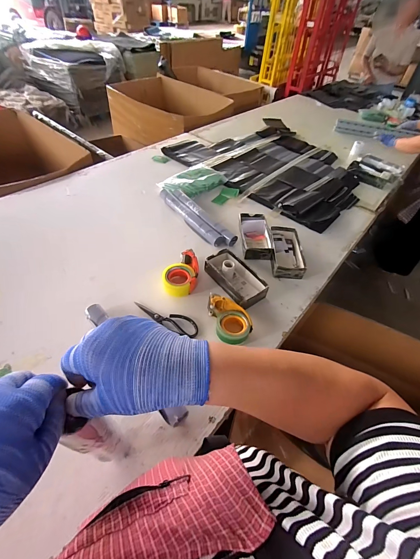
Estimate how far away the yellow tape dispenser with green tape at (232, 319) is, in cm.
78.5
